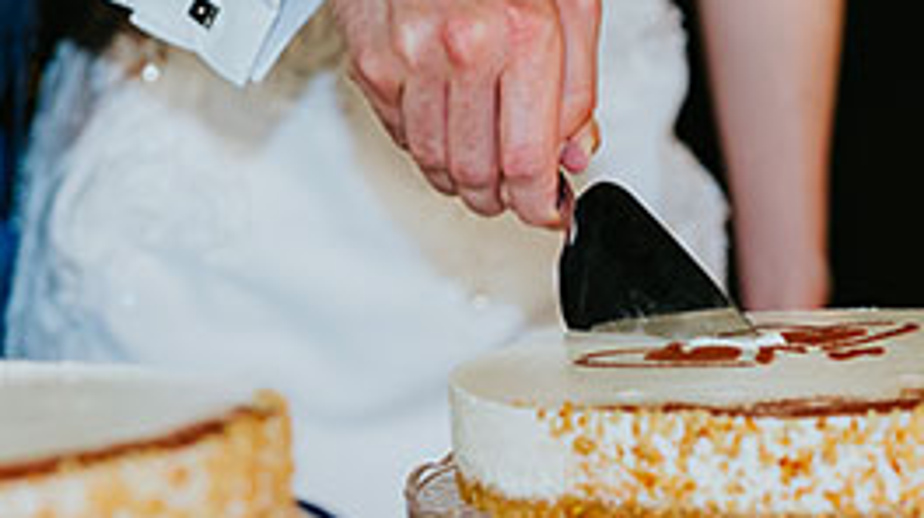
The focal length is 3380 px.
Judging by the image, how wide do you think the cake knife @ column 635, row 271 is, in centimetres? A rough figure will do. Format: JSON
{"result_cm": 5}
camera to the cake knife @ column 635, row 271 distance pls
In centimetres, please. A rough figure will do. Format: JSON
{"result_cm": 132}
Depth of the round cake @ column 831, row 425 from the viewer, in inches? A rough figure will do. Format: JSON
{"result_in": 45}
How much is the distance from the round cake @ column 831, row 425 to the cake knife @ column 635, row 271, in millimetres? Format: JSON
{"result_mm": 208}
